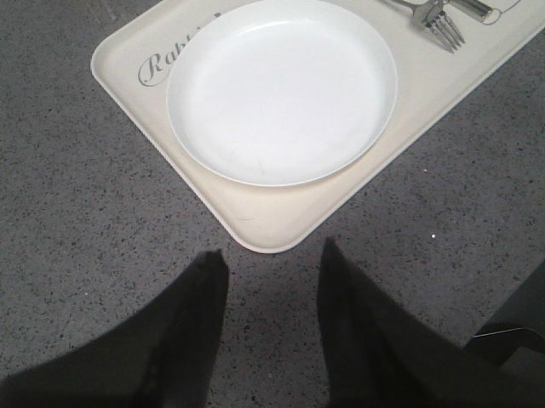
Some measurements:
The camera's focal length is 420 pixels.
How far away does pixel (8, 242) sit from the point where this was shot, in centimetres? 32.7 centimetres
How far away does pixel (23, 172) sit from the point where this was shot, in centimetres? 35.5 centimetres
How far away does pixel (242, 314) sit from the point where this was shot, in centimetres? 28.1 centimetres
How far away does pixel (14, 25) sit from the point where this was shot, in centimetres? 43.9 centimetres
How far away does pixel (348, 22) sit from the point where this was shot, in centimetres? 36.2 centimetres
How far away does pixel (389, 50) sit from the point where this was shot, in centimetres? 33.9 centimetres
